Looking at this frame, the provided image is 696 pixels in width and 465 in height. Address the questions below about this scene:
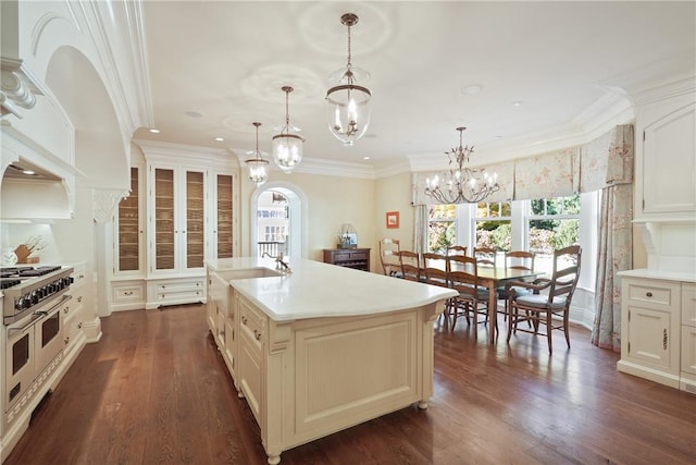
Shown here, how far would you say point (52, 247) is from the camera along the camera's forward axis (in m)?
3.51

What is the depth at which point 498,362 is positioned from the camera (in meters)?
3.19

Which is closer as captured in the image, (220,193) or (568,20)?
(568,20)

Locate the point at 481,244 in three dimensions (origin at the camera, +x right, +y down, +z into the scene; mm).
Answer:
(2358, 212, 5887)

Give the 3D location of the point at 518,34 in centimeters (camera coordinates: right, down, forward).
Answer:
(120, -140, 235)

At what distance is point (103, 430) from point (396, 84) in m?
3.50

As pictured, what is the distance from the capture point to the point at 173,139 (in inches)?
201

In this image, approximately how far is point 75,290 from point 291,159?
2.56 meters

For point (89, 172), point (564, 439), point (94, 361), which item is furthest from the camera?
point (89, 172)

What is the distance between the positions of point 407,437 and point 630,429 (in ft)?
4.72

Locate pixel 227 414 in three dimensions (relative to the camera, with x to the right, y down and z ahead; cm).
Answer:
(-84, 127, 233)

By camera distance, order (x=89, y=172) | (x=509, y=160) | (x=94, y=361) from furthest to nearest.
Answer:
(x=509, y=160)
(x=89, y=172)
(x=94, y=361)

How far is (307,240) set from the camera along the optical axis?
21.5 ft

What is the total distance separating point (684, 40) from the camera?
2418mm

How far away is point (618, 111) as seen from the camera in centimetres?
354

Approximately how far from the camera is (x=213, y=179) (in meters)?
5.82

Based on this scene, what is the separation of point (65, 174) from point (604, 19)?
14.6ft

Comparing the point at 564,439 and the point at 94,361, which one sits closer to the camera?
the point at 564,439

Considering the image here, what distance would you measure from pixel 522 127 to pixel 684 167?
194cm

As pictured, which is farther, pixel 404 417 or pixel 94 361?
pixel 94 361

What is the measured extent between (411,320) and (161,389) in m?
2.10

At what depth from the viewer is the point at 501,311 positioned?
16.4ft

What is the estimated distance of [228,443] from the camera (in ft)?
6.60
